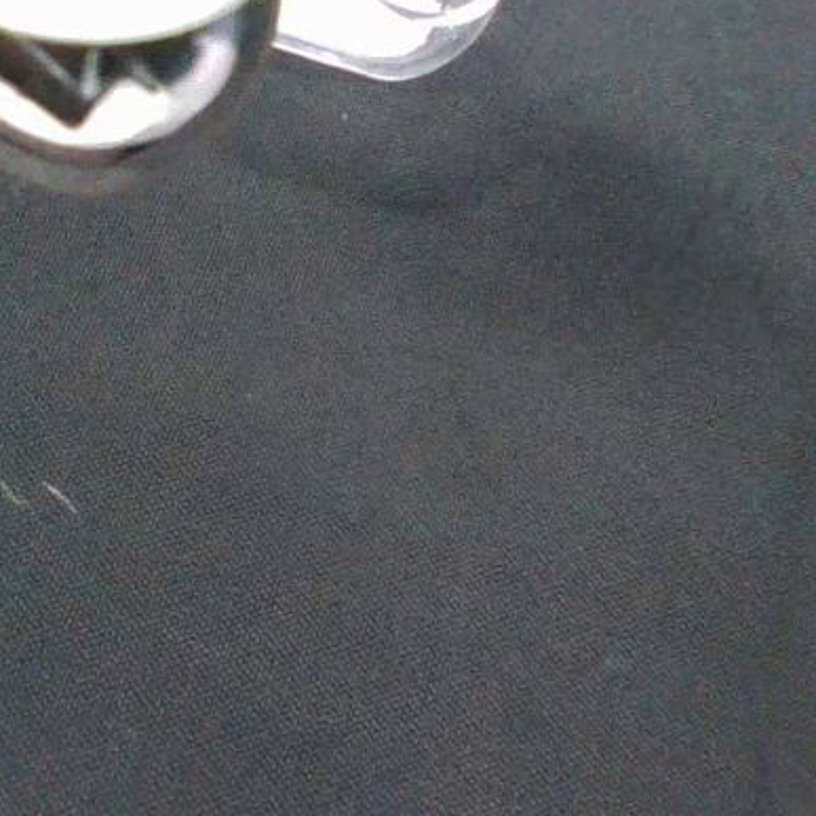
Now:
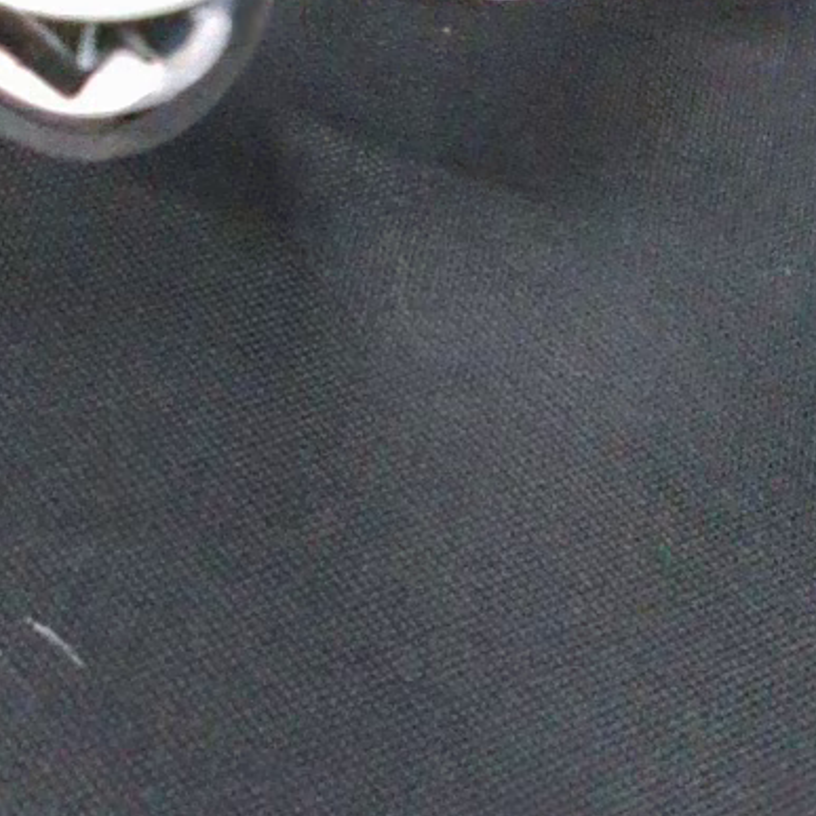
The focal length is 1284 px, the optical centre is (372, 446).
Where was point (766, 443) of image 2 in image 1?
[541, 399]
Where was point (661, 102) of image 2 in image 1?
[495, 168]
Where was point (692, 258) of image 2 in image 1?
[505, 275]
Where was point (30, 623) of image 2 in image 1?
[45, 485]
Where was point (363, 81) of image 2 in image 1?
[289, 149]
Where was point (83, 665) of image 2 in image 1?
[76, 511]
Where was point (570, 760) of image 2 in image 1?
[384, 589]
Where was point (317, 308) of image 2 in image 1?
[244, 299]
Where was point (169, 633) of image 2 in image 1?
[132, 498]
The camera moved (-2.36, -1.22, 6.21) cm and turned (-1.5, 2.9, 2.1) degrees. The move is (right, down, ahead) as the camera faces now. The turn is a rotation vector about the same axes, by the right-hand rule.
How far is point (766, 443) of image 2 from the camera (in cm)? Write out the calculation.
Same point in image 1: (541, 399)
Lens distortion: small
With the camera's turn undone = (541, 399) rotated by (1.5, -2.9, -2.1) degrees = (473, 361)
Shift in x = 473 - 766 = -293 px
Pixels from centre = 473 - 372 = 101 px
Depth = (focal length · move right - pixels from centre · move ahead) / shift = (1284 · (-2.36) - 101 · 6.21) / (-293) = (-3030.24 - 627.21) / (-293) = -3657.45 / (-293) = 12.5 cm
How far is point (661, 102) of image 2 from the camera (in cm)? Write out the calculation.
Same point in image 1: (495, 168)
Lens distortion: small
With the camera's turn undone = (495, 168) rotated by (1.5, -2.9, -2.1) degrees = (419, 130)
Shift in x = 419 - 661 = -242 px
Pixels from centre = 419 - 372 = 47 px
Depth = (focal length · move right - pixels from centre · move ahead) / shift = (1284 · (-2.36) - 47 · 6.21) / (-242) = (-3030.24 - 291.87) / (-242) = -3322.11 / (-242) = 13.7 cm
